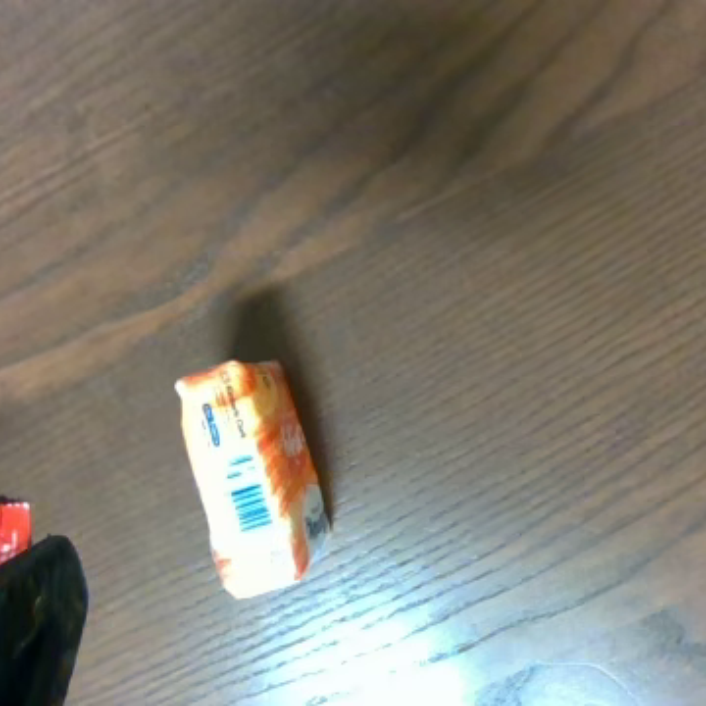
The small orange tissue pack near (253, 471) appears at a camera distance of 20.5 centimeters.
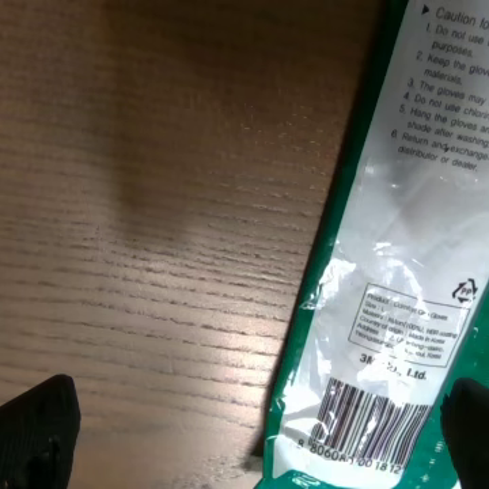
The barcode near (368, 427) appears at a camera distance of 15.2 centimeters.
